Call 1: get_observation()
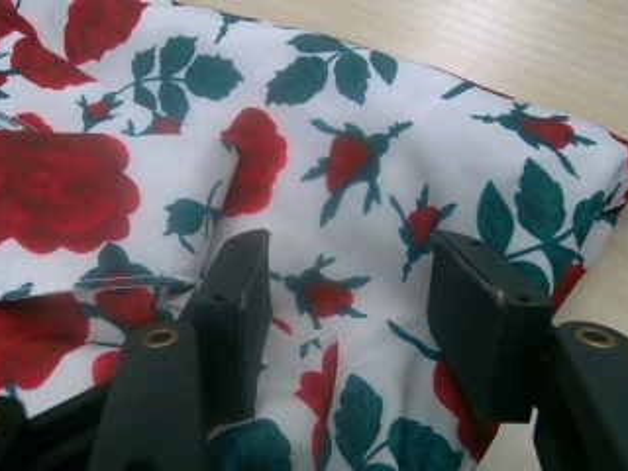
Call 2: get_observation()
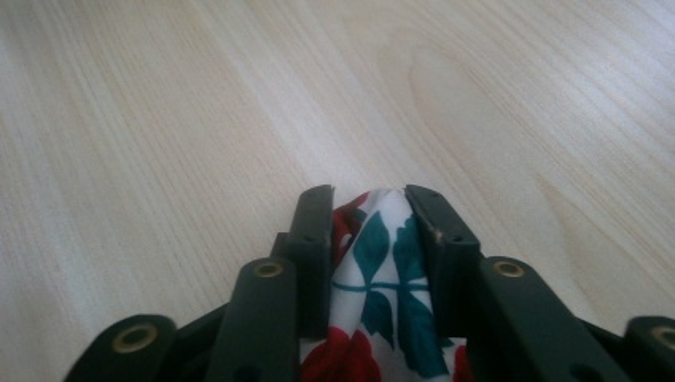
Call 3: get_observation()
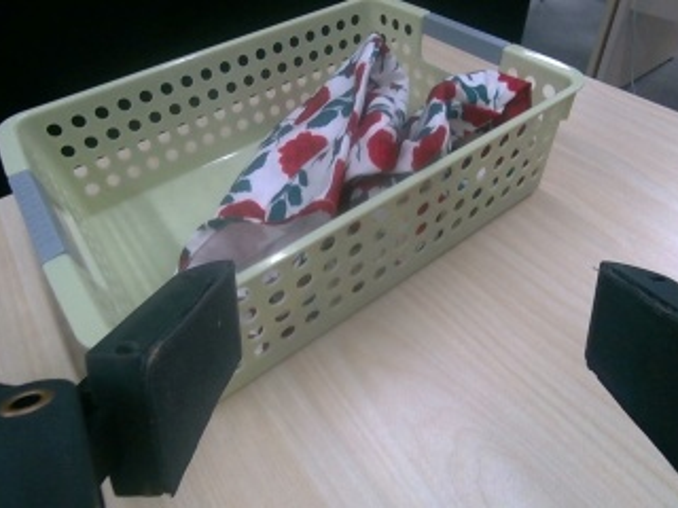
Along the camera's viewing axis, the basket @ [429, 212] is 24.7 cm out.
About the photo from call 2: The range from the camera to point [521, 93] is 13.6 cm.
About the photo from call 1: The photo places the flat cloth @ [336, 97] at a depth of 12.3 cm.
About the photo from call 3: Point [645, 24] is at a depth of 151.8 cm.
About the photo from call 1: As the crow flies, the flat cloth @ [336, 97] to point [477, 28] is 8.9 cm.
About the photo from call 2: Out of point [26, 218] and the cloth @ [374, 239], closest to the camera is the cloth @ [374, 239].
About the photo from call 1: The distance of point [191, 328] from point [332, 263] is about 4.0 cm.
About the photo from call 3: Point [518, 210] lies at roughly 30.9 cm from the camera.
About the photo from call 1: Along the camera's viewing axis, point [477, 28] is 17.2 cm out.
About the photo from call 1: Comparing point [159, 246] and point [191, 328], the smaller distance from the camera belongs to point [191, 328].
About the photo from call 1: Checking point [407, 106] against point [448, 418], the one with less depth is point [448, 418].
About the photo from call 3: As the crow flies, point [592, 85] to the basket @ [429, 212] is 28.3 cm.
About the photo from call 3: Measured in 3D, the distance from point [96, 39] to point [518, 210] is 104.6 cm.
